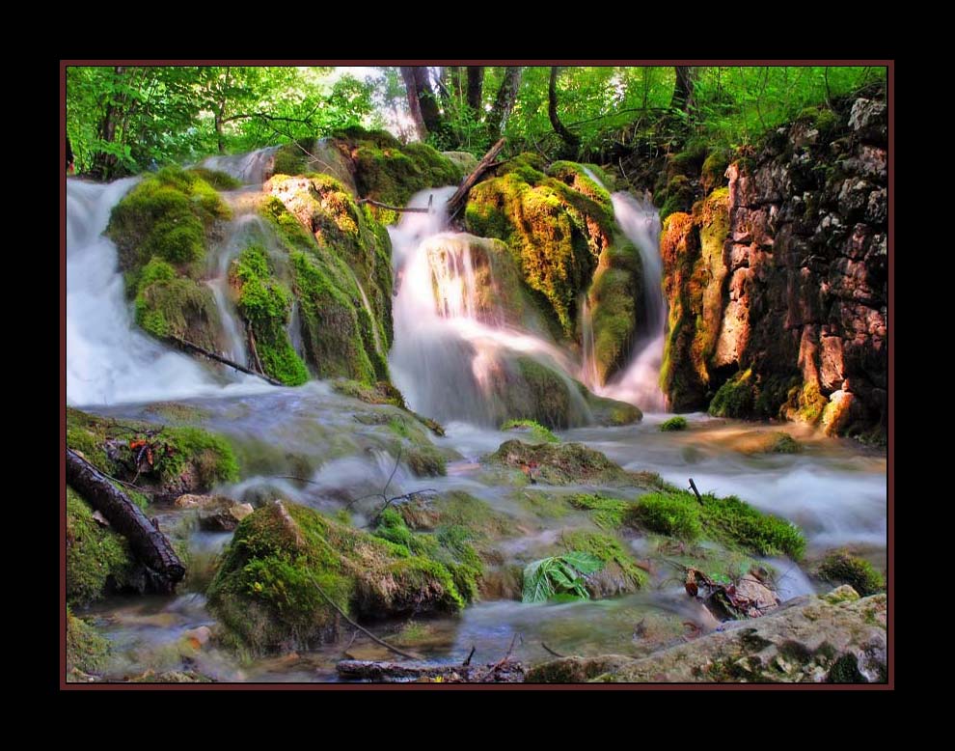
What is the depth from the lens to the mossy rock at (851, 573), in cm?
368.6
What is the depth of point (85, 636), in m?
2.253
